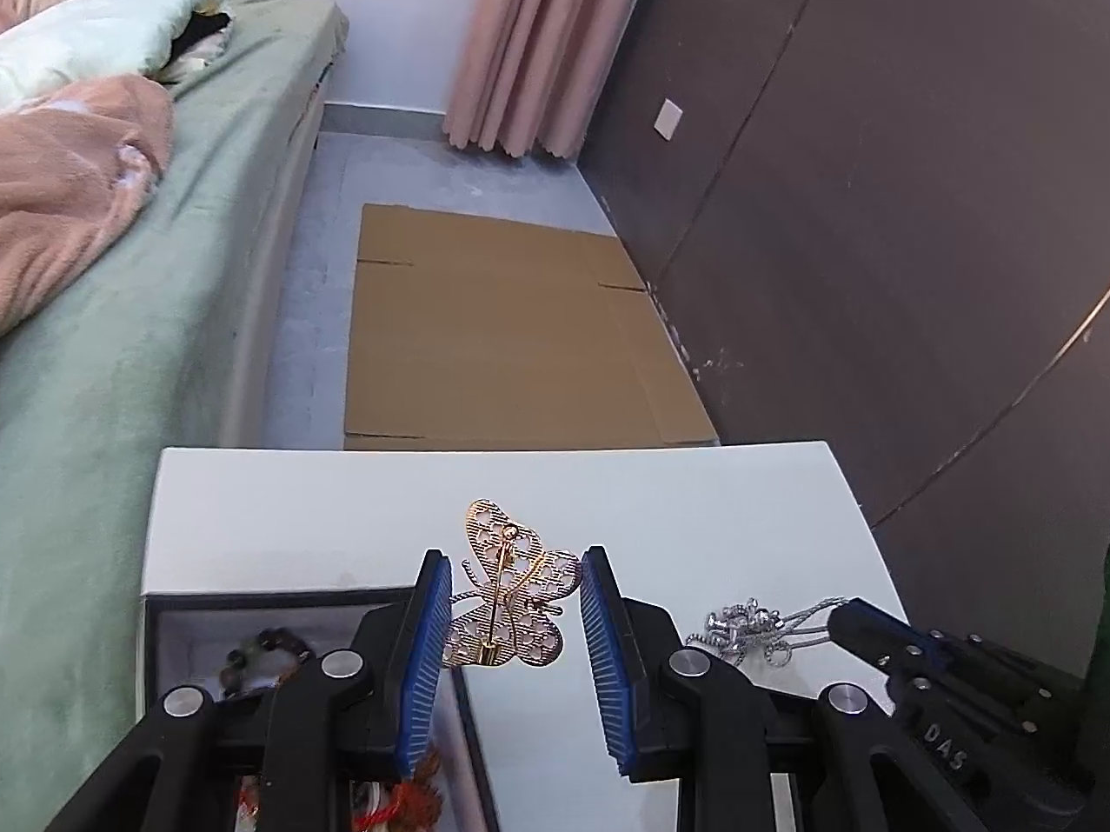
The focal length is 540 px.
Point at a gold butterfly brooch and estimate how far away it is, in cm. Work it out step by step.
Location: (508, 599)
Edges: (504, 664), (525, 526)
Size in the image = sqrt((525 - 504)**2 + (664 - 526)**2) = 140 px
True size ~ 3.9 cm
Distance = focal length * true size / size in the image = 540 * 3.9 / 140 = 15.0 cm
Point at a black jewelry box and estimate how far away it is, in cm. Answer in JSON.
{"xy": [329, 611], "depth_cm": 16.9}
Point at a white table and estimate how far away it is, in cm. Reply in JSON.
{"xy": [684, 499], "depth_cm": 30.3}
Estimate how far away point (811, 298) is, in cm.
77.9
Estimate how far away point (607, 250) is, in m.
1.34
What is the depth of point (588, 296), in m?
1.19
